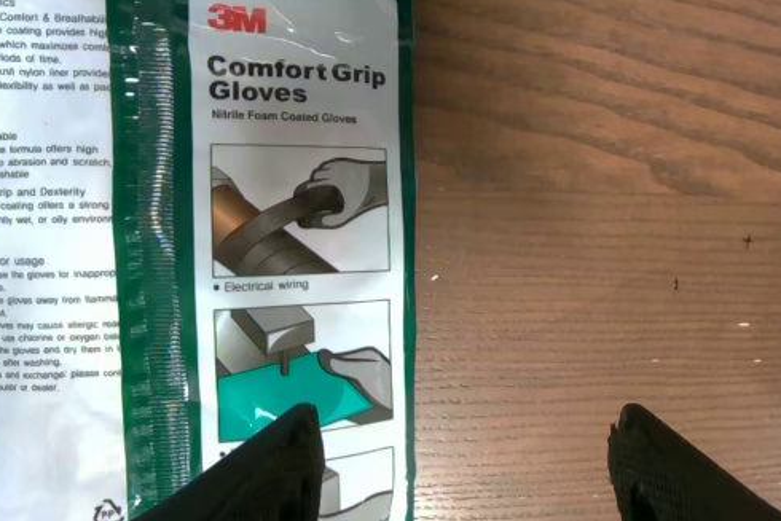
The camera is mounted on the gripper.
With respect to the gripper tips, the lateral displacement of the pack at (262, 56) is 5.9 cm to the left.
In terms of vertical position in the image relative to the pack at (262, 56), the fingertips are further down.
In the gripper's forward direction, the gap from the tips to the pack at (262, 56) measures 8.9 cm.
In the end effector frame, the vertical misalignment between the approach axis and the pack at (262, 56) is 5.6 cm up.
